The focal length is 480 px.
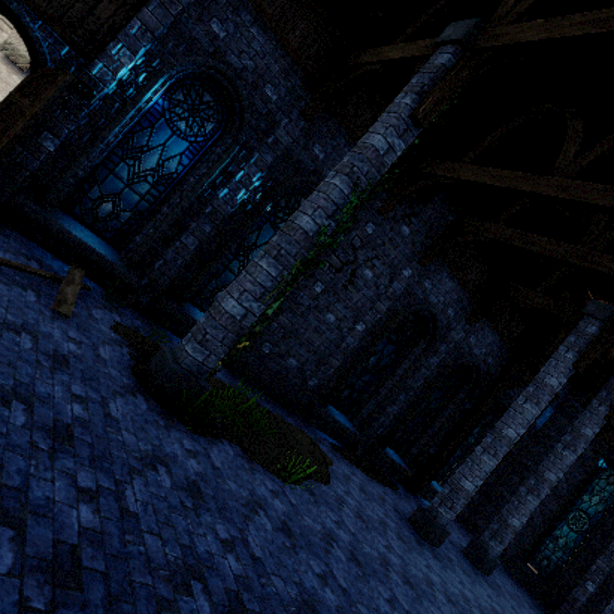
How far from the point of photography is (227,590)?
13.1 feet

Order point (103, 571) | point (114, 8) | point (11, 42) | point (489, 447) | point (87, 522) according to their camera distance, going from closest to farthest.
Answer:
point (103, 571), point (87, 522), point (114, 8), point (489, 447), point (11, 42)

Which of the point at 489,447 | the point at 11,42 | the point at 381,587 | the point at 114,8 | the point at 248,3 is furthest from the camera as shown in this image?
the point at 11,42

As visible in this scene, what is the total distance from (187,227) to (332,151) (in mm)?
3617

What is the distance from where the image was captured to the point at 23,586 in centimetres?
274

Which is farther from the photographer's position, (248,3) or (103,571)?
(248,3)

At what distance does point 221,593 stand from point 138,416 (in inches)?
97.1

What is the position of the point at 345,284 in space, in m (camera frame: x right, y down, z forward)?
(1.03, -0.58, 12.15)

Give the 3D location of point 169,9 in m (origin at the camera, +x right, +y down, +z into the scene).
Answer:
(-2.34, -5.13, 8.52)

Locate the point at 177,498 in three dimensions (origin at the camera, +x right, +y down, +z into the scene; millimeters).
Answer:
(-1251, 1864, 4733)

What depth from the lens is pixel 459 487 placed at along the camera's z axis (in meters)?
11.2

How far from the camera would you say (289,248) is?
686 cm

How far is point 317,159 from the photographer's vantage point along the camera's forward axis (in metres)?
10.7

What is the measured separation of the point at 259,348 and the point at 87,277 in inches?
159

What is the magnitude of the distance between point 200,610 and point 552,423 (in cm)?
1836

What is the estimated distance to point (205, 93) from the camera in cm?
965

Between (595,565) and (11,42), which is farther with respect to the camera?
(11,42)

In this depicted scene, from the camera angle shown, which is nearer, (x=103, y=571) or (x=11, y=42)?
(x=103, y=571)

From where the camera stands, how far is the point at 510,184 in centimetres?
904

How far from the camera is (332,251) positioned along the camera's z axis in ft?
38.2

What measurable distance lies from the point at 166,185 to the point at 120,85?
1948 mm

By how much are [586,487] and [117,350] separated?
1716 cm

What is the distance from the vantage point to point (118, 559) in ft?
11.3
